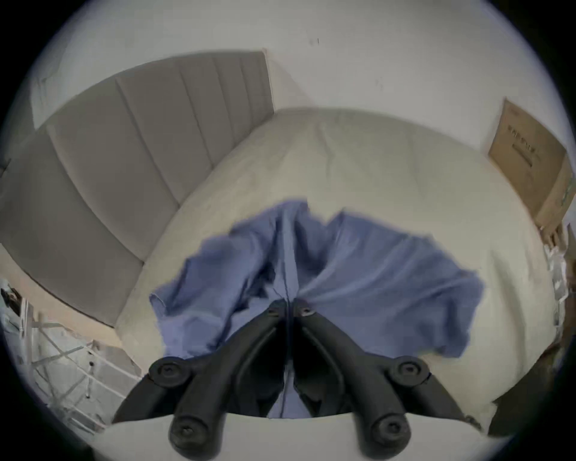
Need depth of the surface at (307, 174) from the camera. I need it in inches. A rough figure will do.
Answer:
17 in
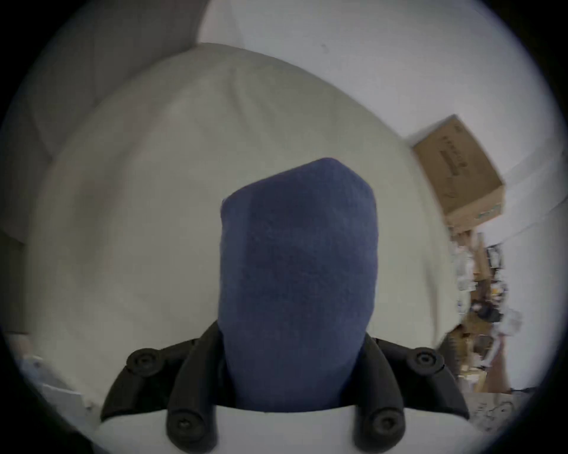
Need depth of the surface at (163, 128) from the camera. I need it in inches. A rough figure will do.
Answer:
7 in
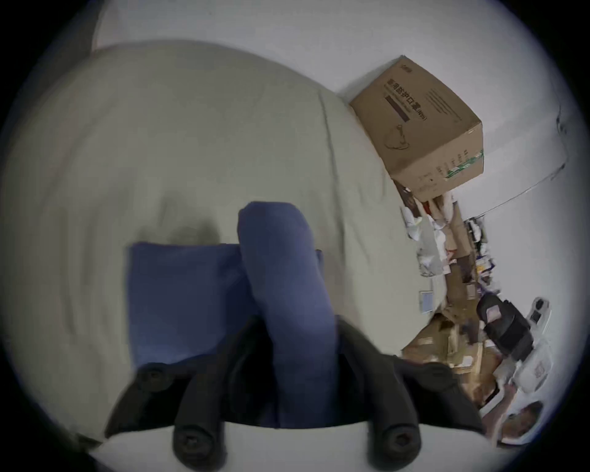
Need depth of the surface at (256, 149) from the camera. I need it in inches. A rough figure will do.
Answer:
10 in
